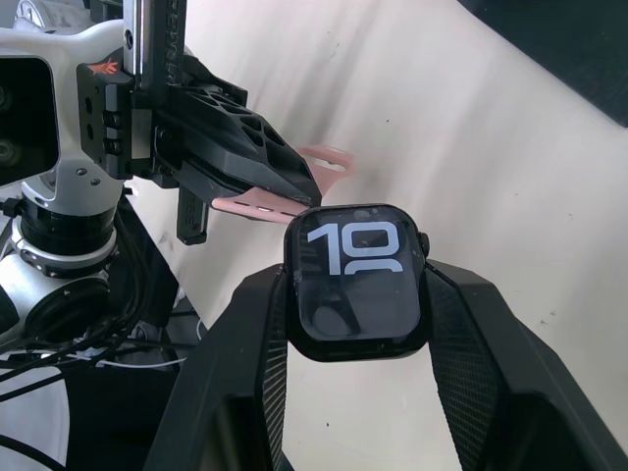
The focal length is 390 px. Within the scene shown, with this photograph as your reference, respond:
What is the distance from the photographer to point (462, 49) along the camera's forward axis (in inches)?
7.31

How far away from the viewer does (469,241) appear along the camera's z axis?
0.163 metres

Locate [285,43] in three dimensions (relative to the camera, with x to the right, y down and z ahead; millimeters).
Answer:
(-24, -157, 314)

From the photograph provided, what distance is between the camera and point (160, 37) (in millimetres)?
130

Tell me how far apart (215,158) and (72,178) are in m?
0.153

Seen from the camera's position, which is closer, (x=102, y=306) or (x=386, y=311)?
(x=386, y=311)

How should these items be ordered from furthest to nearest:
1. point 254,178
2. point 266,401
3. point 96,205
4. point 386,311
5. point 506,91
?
point 96,205, point 506,91, point 254,178, point 386,311, point 266,401

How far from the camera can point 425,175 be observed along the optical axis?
0.186 meters

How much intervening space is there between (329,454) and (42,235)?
22.8 cm

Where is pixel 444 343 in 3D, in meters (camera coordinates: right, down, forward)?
(0.027, 0.023, 0.081)

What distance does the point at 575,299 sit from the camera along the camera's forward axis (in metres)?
0.130

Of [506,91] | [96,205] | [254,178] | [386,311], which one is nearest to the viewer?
[386,311]

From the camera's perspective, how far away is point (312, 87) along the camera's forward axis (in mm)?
272

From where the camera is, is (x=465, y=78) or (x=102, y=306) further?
(x=102, y=306)

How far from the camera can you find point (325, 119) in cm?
25.3

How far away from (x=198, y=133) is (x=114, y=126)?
3.4cm

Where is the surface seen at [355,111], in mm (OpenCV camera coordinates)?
(25, -75, 234)

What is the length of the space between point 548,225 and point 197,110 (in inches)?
5.20

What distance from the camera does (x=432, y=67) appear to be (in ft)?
0.646

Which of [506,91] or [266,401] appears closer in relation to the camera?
[266,401]

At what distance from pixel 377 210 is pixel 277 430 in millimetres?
58

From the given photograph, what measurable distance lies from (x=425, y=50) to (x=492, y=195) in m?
0.093

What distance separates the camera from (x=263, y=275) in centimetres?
9.1
